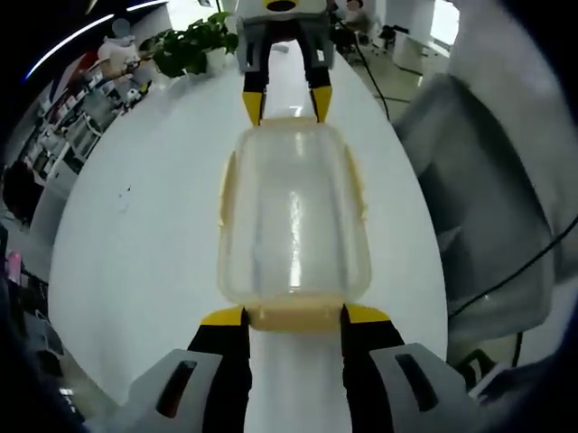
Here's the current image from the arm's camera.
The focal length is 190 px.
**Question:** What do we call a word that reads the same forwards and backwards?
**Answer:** A palindrome

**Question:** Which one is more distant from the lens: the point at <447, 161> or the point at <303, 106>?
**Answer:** the point at <303, 106>

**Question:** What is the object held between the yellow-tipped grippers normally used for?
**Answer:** It is normally used for storing things such as food.

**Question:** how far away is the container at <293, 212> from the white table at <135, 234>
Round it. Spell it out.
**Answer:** thirty centimetres

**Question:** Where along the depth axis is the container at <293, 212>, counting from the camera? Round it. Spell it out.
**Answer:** twenty-one centimetres

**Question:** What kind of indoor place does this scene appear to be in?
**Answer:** An office or lab

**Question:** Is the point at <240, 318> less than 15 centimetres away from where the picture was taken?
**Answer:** yes

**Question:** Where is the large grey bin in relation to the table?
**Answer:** The large grey bin is next to the table, on its right side.

